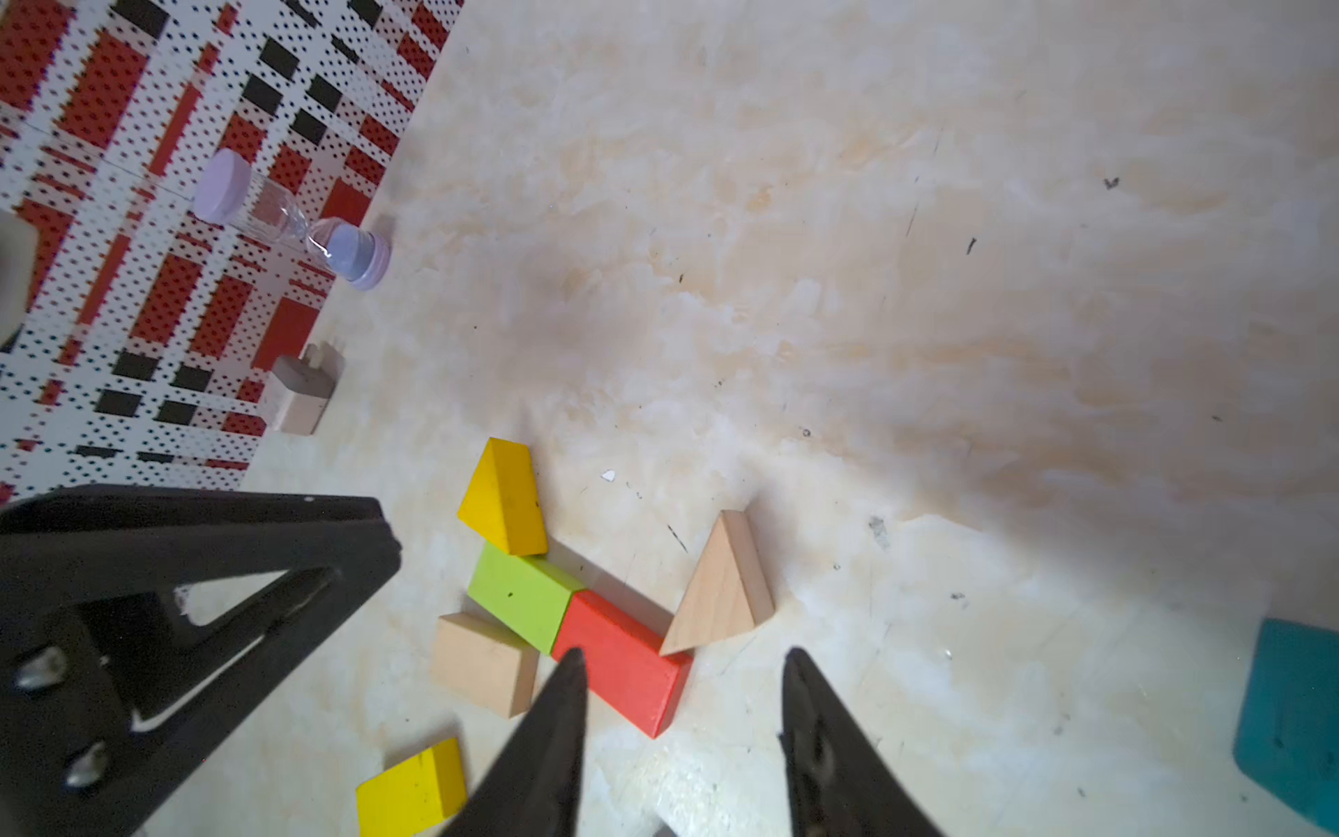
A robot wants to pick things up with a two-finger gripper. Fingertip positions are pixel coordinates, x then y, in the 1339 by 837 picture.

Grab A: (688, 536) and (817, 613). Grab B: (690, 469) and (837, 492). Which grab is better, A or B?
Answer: A

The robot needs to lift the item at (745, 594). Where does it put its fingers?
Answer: [[687, 562], [797, 631]]

